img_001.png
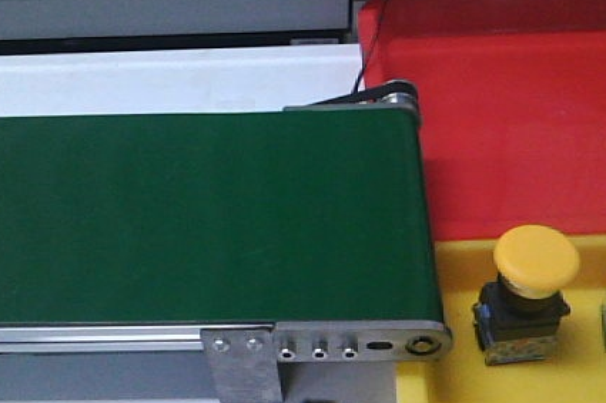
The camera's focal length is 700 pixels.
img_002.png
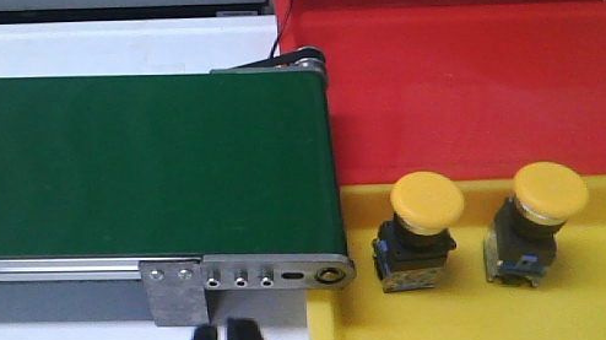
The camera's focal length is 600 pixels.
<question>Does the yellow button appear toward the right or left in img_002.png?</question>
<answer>right</answer>
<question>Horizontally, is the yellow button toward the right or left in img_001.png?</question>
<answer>right</answer>
